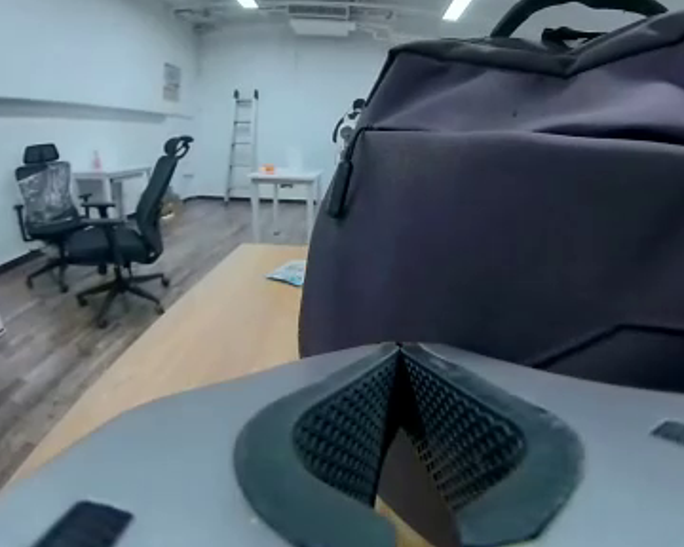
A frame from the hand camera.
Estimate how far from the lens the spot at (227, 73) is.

Estimated at 393 cm.

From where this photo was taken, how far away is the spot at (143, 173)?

The camera is 321 cm from the spot at (143, 173).

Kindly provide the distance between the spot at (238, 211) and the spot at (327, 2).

Looks like 324 cm.

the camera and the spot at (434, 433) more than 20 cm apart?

no

